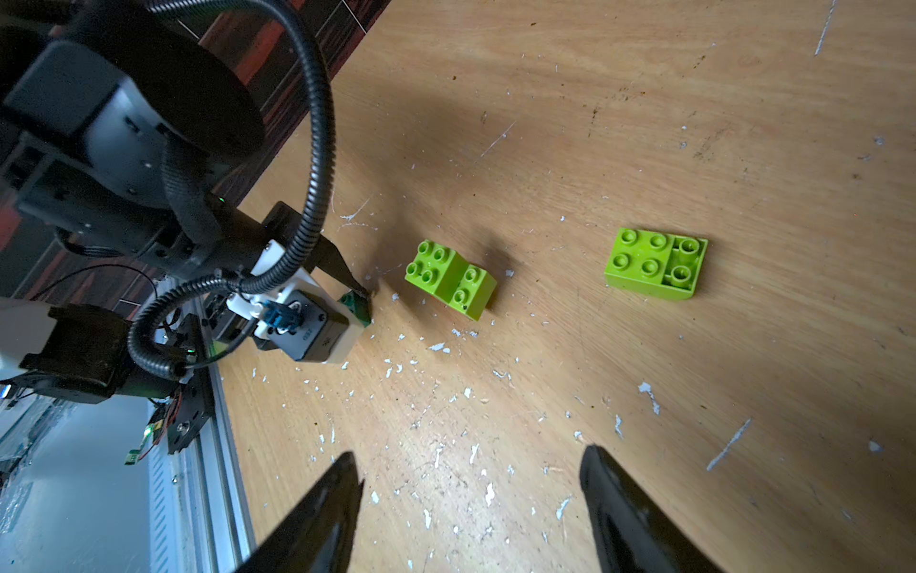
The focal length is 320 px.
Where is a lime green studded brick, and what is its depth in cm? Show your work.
Position in the image: (459, 283)
Opposite edges: (415, 257), (488, 299)
Size in pixels = sqrt((488 - 415)**2 + (299 - 257)**2) = 84 px
Actual size ~ 5.9 cm
Distance from the camera = focal length * actual size / size in pixels = 320 * 5.9 / 84 = 22.5 cm
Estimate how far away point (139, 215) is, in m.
0.185
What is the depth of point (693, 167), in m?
0.217
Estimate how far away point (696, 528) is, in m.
0.153
